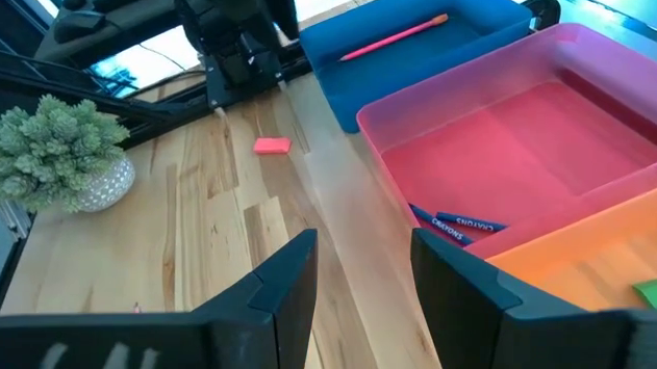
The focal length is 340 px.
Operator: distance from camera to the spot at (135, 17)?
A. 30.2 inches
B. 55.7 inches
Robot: A
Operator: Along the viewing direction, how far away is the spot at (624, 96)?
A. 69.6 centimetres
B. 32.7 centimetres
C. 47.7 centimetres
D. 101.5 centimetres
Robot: B
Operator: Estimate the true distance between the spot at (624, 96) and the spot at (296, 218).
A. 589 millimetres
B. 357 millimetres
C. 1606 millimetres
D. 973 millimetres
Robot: B
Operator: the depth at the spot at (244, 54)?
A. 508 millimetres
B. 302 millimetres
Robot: A
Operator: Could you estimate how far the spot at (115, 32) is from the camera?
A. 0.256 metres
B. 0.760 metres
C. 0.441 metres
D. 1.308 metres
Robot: B
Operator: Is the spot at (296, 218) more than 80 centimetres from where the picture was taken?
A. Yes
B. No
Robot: B
